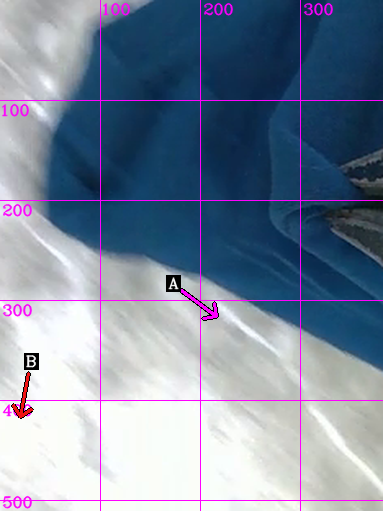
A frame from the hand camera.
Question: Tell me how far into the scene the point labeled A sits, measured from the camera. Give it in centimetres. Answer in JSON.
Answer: {"value_cm": 20.6}

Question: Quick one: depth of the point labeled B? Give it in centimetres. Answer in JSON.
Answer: {"value_cm": 18.9}

